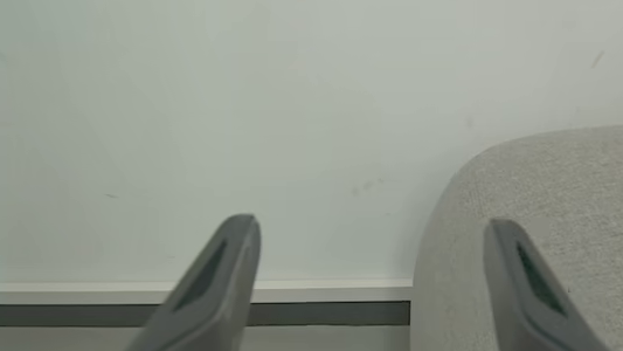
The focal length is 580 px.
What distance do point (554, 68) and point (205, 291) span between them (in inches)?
20.73

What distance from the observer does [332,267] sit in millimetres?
686

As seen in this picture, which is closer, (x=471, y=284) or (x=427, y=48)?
(x=471, y=284)

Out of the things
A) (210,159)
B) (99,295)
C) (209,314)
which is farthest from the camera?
(99,295)

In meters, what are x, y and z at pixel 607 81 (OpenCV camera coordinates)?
(0.291, -0.095, 0.535)

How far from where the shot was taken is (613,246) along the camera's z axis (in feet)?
0.936

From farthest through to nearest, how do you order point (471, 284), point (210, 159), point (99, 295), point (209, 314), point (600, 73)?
point (99, 295) → point (210, 159) → point (600, 73) → point (471, 284) → point (209, 314)

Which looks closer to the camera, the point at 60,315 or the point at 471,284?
the point at 471,284

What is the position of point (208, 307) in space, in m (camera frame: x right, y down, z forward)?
(-0.015, 0.019, 0.084)

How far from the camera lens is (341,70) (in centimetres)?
56.0

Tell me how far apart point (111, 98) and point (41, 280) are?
11.18 inches

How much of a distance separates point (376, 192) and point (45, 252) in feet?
1.342

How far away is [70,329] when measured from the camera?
768mm

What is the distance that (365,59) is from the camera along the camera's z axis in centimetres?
55.3

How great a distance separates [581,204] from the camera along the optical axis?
1.058 ft

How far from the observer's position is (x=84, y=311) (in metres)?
0.758

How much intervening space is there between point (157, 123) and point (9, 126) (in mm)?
159

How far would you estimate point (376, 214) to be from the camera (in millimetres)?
641

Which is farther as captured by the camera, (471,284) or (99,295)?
(99,295)

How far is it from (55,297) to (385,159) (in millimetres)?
452

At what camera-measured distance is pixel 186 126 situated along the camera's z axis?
2.002 feet

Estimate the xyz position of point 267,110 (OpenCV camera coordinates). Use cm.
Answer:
(-4.7, -6.7, 59.1)

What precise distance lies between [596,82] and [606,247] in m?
0.310
